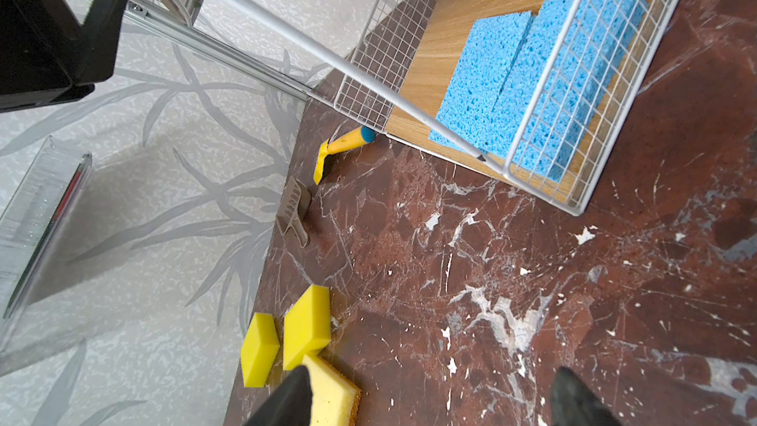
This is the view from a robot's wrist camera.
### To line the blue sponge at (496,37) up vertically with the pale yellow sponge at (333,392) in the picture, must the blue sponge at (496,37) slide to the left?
yes

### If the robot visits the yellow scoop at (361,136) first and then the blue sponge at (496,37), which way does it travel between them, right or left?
right

